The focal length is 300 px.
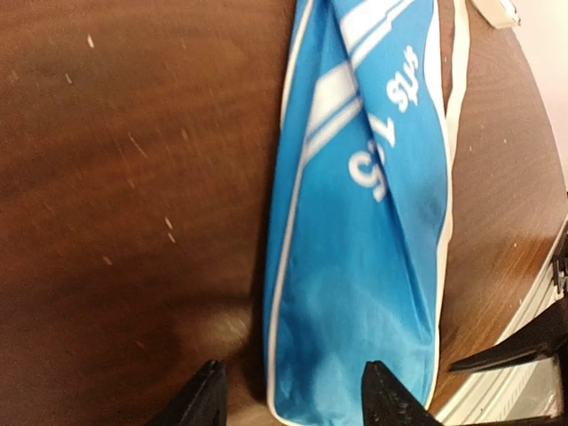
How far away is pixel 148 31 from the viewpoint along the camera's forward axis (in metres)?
0.111

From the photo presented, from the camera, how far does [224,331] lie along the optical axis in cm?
11.7

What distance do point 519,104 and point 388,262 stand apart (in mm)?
422

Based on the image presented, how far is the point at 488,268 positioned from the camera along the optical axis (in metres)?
0.223

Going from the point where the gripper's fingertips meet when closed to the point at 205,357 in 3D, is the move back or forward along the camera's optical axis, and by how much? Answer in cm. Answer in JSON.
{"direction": "forward", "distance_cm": 1.9}

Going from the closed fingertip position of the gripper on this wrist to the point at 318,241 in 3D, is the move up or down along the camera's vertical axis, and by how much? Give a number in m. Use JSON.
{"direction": "up", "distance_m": 0.045}

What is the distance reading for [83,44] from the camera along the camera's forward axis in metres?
0.096

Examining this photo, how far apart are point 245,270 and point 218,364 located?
0.146ft

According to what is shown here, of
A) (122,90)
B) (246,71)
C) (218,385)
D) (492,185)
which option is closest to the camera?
(218,385)

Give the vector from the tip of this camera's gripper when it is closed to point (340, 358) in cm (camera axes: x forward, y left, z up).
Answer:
(1.6, -1.8, -0.1)

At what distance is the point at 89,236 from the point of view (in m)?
0.096

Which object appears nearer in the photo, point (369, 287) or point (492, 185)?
point (369, 287)

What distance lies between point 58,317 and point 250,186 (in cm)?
9.8

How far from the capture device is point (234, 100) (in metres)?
0.129

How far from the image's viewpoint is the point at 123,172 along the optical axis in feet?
0.342

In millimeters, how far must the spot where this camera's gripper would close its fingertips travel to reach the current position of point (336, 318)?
28

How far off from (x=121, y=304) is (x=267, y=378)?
0.065 meters

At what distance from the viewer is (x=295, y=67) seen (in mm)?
135

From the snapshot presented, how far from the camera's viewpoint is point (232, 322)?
119mm

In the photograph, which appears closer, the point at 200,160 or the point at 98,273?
the point at 98,273

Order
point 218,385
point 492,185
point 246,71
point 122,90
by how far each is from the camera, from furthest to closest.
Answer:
point 492,185 → point 246,71 → point 122,90 → point 218,385

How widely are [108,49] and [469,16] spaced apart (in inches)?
17.01

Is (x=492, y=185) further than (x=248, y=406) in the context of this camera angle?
Yes

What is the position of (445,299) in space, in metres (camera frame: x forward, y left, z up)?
(0.187, -0.109, -0.055)

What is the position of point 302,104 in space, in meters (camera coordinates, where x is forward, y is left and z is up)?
(0.127, -0.005, 0.053)

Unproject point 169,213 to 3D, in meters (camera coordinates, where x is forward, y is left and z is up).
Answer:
(0.112, 0.049, 0.003)

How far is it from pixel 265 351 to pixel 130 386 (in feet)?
0.192
